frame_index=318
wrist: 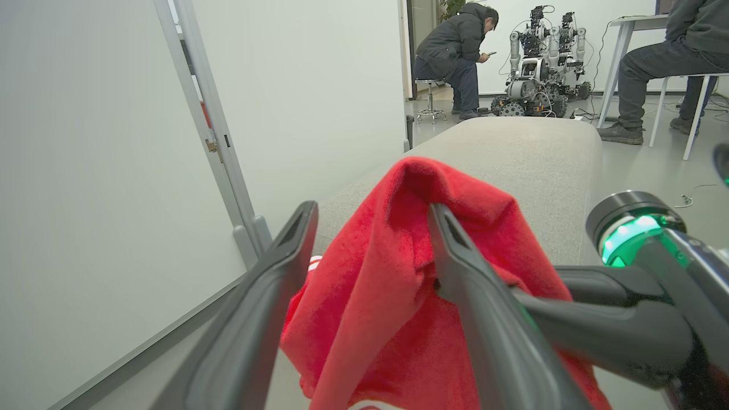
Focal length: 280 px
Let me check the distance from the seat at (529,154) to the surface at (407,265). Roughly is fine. 76 centimeters.
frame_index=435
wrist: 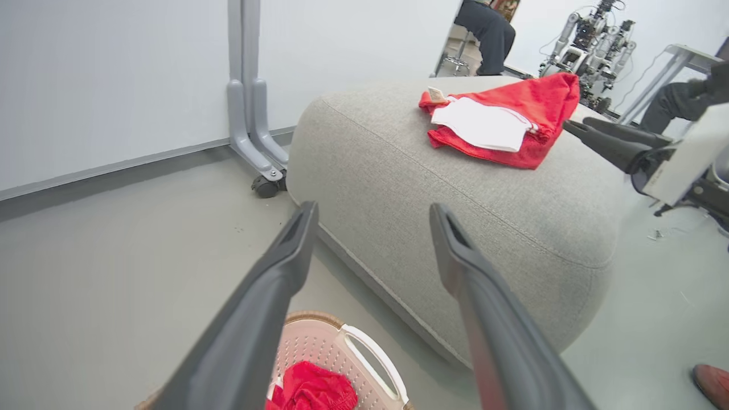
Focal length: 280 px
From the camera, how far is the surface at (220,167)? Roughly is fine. 79 centimeters.
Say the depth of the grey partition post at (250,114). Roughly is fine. 77 centimeters.
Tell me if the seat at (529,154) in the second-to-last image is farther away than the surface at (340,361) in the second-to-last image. Yes.
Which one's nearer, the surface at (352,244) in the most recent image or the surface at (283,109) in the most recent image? The surface at (352,244) in the most recent image.
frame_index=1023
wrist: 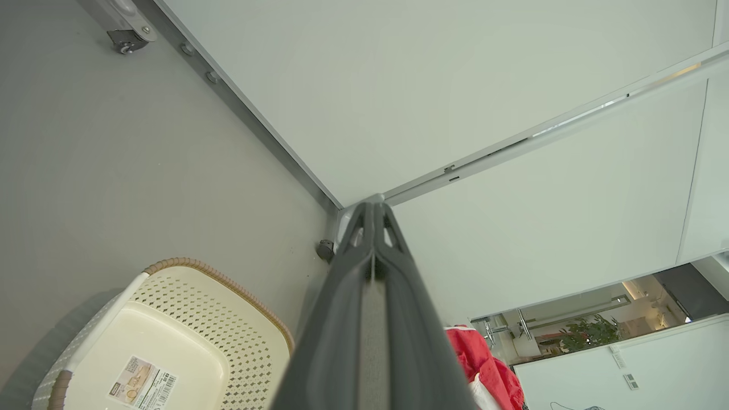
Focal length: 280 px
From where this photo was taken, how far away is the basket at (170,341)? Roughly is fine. 45 centimeters.
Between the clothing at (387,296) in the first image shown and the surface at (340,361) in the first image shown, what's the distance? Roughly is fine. 3 centimeters.
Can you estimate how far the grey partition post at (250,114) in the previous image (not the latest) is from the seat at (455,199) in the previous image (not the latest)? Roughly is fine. 63 centimeters.
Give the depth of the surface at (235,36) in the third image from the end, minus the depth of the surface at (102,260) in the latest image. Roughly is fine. 32 centimeters.
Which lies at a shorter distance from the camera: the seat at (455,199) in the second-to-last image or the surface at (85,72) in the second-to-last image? The seat at (455,199) in the second-to-last image.
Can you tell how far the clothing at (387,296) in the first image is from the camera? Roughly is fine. 9 centimeters.
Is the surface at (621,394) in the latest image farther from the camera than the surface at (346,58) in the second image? Yes.
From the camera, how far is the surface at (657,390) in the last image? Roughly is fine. 254 centimeters.
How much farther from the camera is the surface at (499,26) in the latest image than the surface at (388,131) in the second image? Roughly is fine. 22 centimeters.
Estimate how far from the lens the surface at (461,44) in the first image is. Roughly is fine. 267 centimeters.
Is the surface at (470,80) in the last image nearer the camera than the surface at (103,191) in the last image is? No.
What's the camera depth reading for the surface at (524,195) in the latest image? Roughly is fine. 97 centimeters.
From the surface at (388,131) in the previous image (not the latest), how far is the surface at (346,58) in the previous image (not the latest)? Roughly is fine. 61 centimeters.
